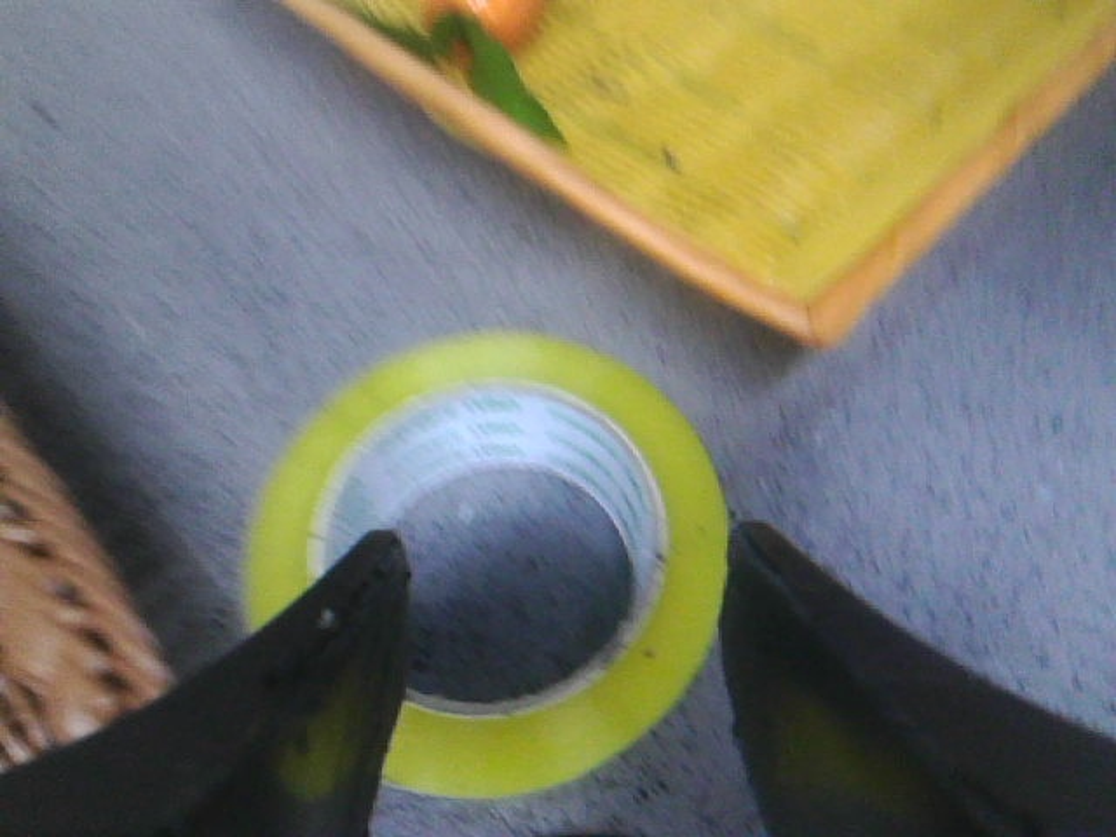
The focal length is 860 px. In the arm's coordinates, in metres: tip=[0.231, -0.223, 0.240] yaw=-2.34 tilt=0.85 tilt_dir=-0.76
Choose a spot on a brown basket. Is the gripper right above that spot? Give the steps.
Brown basket: at (82, 663)
Spot straight below the gripper: (544, 724)
Offset right in the picture ≈ -0.090 m
Offset up in the picture ≈ 0.004 m
Picture right, in the arm's axes = (cos(yaw), sin(yaw)) = (cos(-2.34), sin(-2.34)) = (-0.696, -0.718)
Picture up, in the arm's axes = (-sin(yaw), cos(yaw)) = (0.718, -0.696)
Move = offset right × picture right + offset up × picture up = -0.090 × (-0.696, -0.718) + 0.004 × (0.718, -0.696) = (0.066, 0.062) m
Goal = tip + move = (0.231, -0.223) + (0.066, 0.062) = (0.297, -0.161) m
Length of the move = √(0.066² + 0.062²) = 0.091 m
Lined up (within 0.02 m)? 0.091 ≥ 0.02, so no
